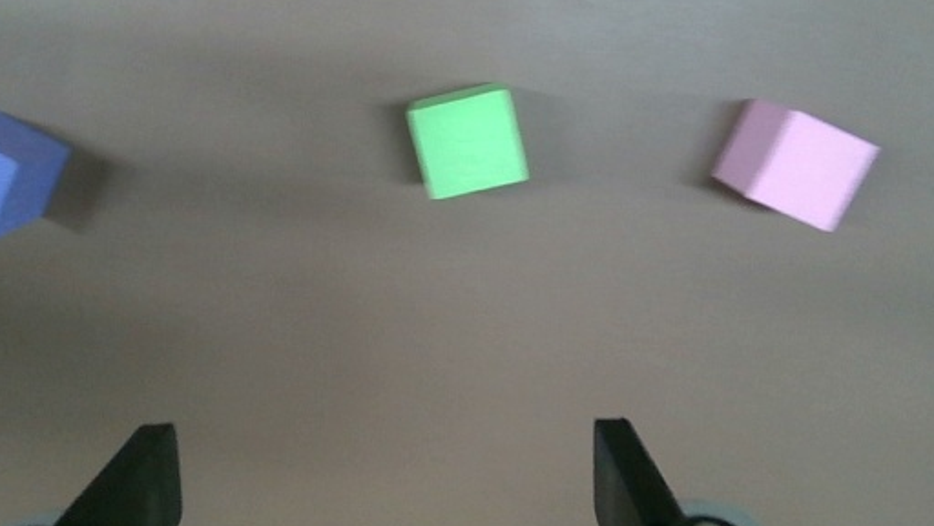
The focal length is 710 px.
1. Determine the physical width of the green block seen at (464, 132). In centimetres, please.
Probably around 6.3 centimetres.
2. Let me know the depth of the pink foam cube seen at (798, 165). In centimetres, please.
Depth: 43.3 centimetres.
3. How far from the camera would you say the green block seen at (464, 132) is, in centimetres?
It's 43.5 centimetres away.
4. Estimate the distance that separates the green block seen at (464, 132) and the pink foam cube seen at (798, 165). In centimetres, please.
I'd say 20.7 centimetres.
